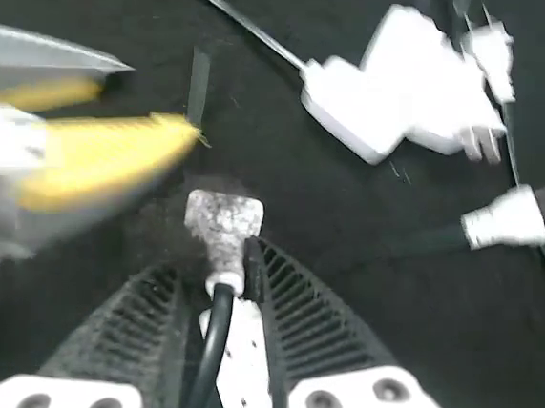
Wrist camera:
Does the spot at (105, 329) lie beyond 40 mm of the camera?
yes
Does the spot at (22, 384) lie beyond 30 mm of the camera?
yes
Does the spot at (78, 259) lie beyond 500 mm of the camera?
no
